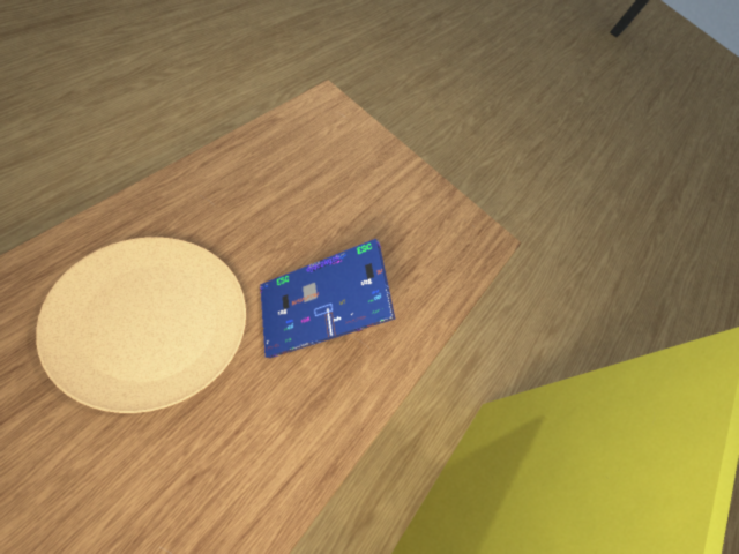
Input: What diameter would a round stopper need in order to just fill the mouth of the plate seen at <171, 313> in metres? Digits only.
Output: 0.24
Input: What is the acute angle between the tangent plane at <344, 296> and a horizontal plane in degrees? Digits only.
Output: 42
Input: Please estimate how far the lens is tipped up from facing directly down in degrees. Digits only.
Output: 31
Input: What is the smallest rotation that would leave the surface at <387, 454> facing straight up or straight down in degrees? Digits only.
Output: 0
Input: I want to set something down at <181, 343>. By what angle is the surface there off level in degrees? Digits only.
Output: 0
